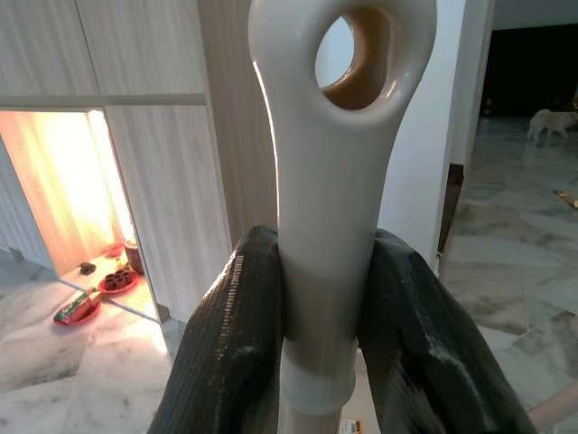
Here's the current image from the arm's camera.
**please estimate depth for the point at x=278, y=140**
It's 68 millimeters away.

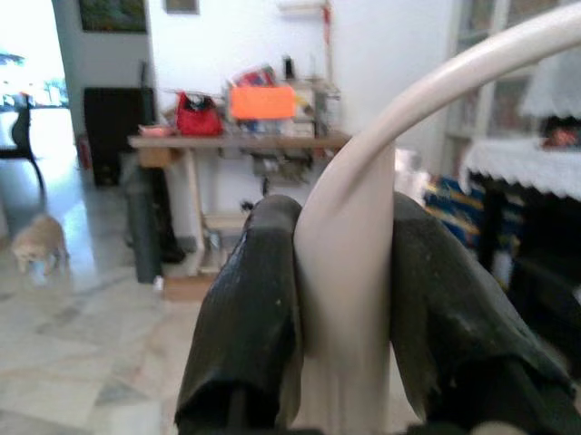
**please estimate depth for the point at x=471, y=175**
It's 1294 millimeters away.

